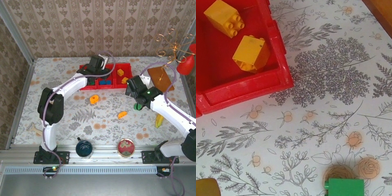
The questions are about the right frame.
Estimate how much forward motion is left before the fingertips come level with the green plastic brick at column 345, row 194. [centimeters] 9.4
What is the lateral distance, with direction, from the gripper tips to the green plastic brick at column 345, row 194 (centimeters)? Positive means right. +2.6
